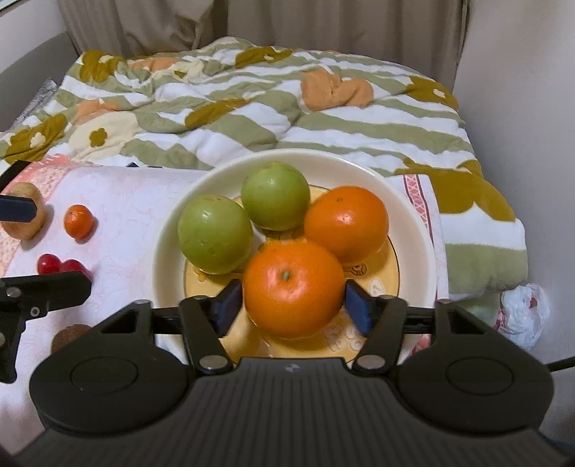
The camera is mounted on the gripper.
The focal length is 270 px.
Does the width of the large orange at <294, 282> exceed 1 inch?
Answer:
yep
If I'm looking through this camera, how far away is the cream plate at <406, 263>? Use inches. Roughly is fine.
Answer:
7 inches
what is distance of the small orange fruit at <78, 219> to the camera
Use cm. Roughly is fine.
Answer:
21 centimetres
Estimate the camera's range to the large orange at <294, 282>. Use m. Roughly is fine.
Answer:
0.12 metres
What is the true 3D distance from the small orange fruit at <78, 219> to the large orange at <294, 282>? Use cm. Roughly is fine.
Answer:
23 centimetres
